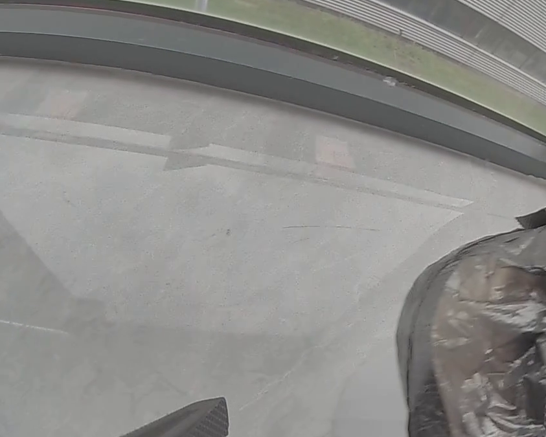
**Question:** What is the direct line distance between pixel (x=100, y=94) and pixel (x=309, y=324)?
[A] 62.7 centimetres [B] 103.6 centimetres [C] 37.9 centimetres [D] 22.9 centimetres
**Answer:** [C]

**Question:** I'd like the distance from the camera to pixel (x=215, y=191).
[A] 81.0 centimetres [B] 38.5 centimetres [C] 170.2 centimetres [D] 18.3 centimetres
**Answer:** [B]

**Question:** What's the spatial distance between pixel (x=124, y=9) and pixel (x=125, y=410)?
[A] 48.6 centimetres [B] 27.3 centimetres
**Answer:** [A]

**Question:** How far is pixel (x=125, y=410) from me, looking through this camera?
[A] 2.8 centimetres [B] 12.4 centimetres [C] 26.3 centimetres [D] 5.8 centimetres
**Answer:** [C]

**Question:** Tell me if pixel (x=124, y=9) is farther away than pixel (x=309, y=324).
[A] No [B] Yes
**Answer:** [B]

